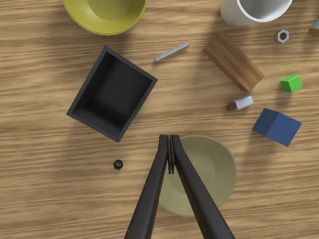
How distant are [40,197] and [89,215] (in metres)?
0.097

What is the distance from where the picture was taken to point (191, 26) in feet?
1.177

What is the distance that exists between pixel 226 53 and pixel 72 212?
0.406 metres

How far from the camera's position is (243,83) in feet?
1.170

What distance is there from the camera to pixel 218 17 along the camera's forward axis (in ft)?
1.178

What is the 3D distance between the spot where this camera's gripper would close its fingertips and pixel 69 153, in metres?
0.292

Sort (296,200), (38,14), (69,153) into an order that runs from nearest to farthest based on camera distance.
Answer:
(38,14) < (69,153) < (296,200)

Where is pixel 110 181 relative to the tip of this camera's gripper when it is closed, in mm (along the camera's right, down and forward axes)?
(-102, 104, 251)

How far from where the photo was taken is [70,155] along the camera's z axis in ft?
1.285

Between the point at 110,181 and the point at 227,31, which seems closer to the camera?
the point at 227,31

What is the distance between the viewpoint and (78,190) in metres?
0.408

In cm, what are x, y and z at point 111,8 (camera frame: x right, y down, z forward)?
(-7.6, -17.6, 34.0)

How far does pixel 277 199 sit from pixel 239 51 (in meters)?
0.318

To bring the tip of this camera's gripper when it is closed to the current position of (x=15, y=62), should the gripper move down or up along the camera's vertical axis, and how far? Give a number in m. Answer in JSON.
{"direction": "up", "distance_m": 0.109}

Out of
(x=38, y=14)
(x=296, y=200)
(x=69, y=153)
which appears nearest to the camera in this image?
(x=38, y=14)

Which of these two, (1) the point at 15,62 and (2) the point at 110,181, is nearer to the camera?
(1) the point at 15,62

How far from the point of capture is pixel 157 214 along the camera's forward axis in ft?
1.417

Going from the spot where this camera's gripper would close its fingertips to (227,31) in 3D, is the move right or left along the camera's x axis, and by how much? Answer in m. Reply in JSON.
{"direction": "right", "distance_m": 0.108}

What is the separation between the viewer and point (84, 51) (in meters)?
0.354

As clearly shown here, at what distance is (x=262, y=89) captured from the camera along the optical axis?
1.285 feet

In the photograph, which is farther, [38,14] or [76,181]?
[76,181]

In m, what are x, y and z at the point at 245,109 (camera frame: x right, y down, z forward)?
(0.161, -0.019, 0.398)

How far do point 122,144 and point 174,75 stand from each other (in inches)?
6.17

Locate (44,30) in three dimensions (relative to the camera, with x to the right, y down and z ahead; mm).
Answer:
(-184, -143, 343)

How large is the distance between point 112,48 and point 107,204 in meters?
0.292

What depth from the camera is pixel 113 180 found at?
16.07 inches

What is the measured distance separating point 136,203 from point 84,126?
18.1 cm
